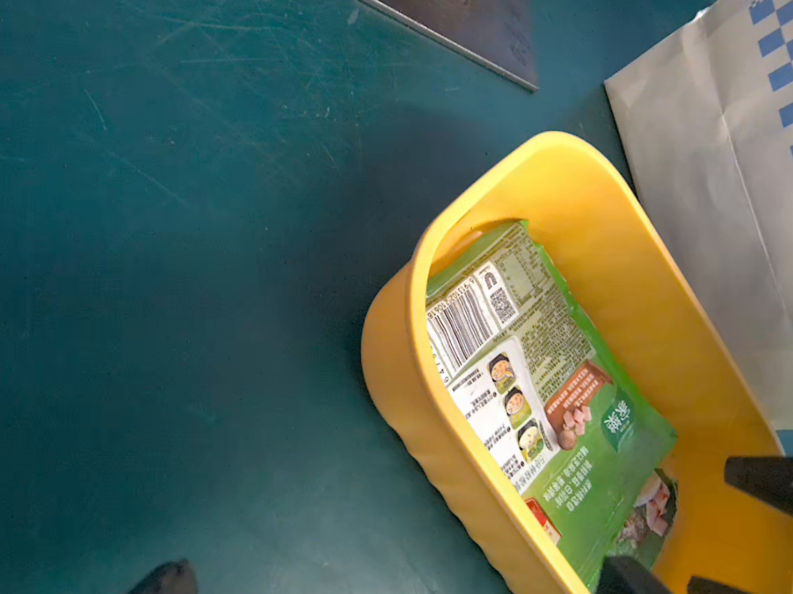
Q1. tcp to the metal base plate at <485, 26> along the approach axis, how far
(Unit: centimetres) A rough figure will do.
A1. 27 cm

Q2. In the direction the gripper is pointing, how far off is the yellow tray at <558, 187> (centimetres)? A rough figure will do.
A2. 15 cm

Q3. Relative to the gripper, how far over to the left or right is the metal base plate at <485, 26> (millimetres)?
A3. 53 mm right

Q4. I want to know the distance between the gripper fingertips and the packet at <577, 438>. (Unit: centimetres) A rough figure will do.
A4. 17 cm

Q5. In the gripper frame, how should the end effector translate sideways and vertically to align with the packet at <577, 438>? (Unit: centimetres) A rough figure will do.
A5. 9 cm right, 8 cm down

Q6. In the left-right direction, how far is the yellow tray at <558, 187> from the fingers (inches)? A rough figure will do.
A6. 3 in right

